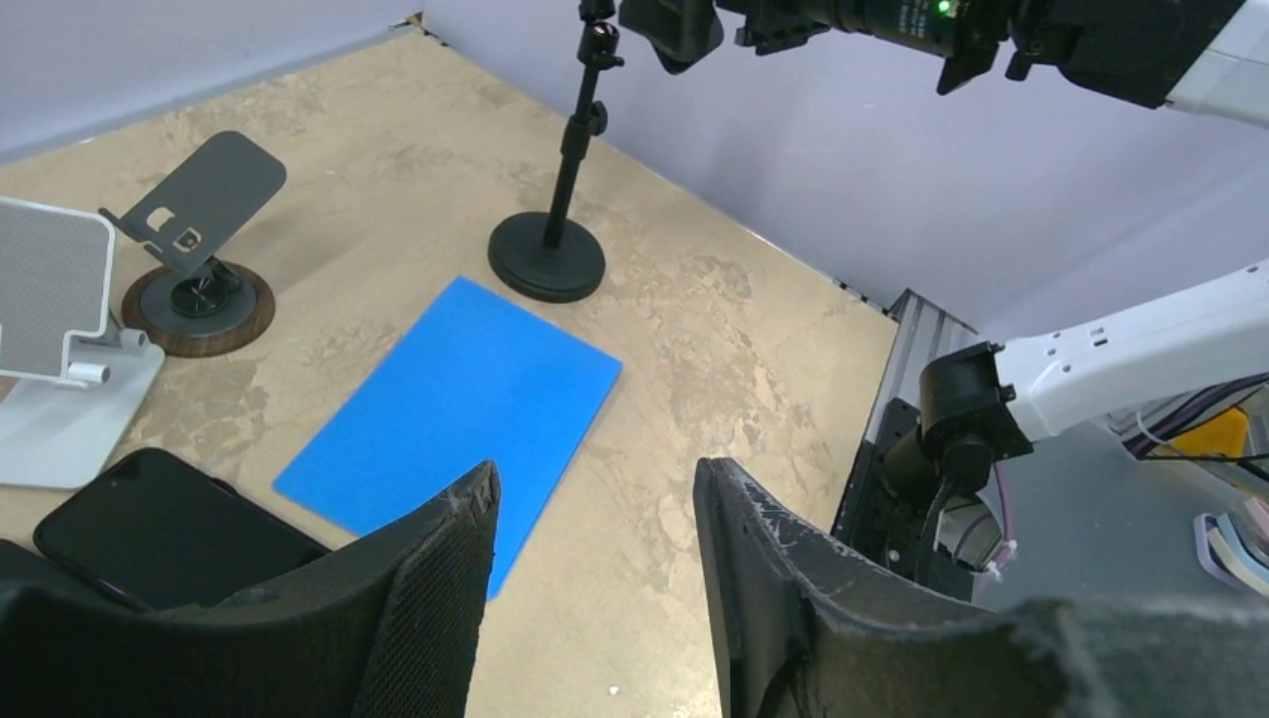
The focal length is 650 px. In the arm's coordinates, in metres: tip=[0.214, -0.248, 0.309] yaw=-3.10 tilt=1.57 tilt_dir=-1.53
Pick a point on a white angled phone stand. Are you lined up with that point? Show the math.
White angled phone stand: pixel (63, 313)
Spot straight below the gripper: below the picture
Error right in the picture ≈ -0.266 m
Error up in the picture ≈ 0.178 m
Picture right, in the arm's axes = (cos(yaw), sin(yaw)) = (cos(-3.10), sin(-3.10)) = (-0.999, -0.042)
Picture up, in the arm's axes = (-sin(yaw), cos(yaw)) = (0.042, -0.999)
Move = error right * picture right + error up * picture up = -0.266 * (-0.999, -0.042) + 0.178 * (0.042, -0.999) = (0.273, -0.167) m
Goal = tip + move = (0.214, -0.248) + (0.273, -0.167) = (0.487, -0.415) m
Distance to move = sqrt(0.273^2 + (-0.167)^2) = 0.320 m
Lined up (within 0.02 m)? 0.320 >= 0.02, so no
